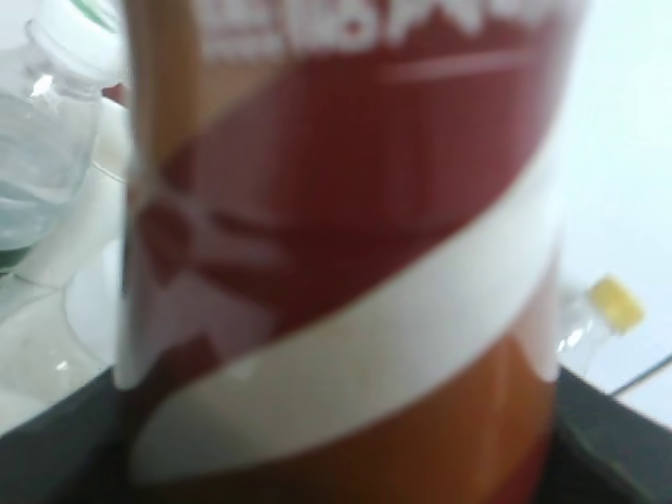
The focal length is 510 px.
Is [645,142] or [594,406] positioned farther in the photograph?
[645,142]

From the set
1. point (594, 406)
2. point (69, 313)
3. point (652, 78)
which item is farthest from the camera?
point (652, 78)

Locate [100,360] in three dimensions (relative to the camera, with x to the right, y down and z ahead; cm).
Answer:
(-6.1, 3.3, 13.3)

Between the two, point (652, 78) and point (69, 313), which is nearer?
point (69, 313)

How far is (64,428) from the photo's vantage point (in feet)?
0.241

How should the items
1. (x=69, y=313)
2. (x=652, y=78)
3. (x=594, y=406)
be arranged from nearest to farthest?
(x=594, y=406) → (x=69, y=313) → (x=652, y=78)

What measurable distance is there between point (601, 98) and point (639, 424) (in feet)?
1.118

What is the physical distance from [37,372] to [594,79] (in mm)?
367

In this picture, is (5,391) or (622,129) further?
(622,129)

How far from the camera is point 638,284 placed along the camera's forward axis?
0.354 metres

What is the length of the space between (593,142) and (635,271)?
0.307 feet

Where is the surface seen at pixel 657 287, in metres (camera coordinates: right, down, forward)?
(0.215, 0.037, 0.350)

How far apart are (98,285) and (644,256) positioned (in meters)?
0.352

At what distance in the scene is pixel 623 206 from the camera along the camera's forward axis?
0.361 m

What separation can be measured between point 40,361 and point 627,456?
0.132 m

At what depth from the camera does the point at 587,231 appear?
36.7 centimetres

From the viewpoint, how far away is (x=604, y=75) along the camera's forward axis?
14.02 inches

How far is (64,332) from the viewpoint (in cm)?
13.1

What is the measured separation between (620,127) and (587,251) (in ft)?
0.289

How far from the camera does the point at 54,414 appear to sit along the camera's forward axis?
3.01 inches

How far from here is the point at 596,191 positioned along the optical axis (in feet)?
1.198

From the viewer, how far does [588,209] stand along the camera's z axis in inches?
14.45

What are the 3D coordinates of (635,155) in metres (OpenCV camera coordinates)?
(0.204, -0.053, 0.357)
